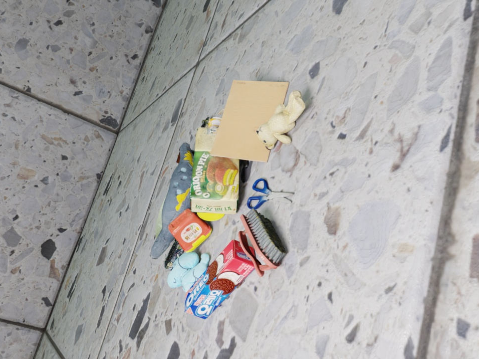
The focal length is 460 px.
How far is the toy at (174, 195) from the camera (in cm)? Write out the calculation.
Edges: (189, 144), (155, 259)
Actual size across the line of sight ≈ 32.9 cm
Apparent size = √((189 − 155)² + (259 − 144)²) = 120 px
Depth = focal length × actual size ÷ apparent size = 460 × 32.9 ÷ 120 = 126.1 cm
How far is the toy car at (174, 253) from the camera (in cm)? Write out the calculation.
Edges: (180, 245), (165, 268)
Actual size across the line of sight ≈ 7.7 cm
Apparent size = √((180 − 165)² + (268 − 245)²) = 27 px
Depth = focal length × actual size ÷ apparent size = 460 × 7.7 ÷ 27 = 131.2 cm
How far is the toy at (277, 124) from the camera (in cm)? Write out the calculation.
Edges: (304, 101), (264, 146)
Actual size across the line of sight ≈ 12.9 cm
Apparent size = √((304 − 264)² + (146 − 101)²) = 60 px
Depth = focal length × actual size ÷ apparent size = 460 × 12.9 ÷ 60 = 98.9 cm
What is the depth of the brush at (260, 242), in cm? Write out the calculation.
Edges: (245, 214), (275, 268)
Actual size across the line of sight ≈ 11.9 cm
Apparent size = √((275 − 245)² + (268 − 214)²) = 62 px
Depth = focal length × actual size ÷ apparent size = 460 × 11.9 ÷ 62 = 88.3 cm
